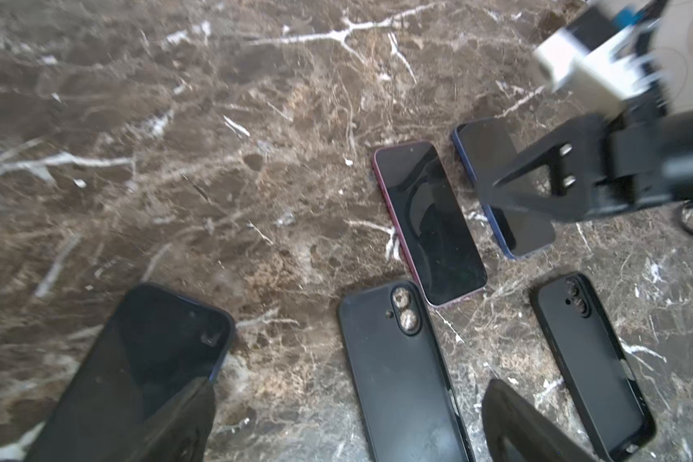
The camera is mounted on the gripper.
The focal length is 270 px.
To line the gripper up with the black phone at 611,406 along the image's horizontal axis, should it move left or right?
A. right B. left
A

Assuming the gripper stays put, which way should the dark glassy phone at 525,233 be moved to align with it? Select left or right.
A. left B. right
A

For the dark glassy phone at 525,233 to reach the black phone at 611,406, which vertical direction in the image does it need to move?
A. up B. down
B

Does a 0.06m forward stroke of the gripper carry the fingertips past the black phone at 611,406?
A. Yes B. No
B

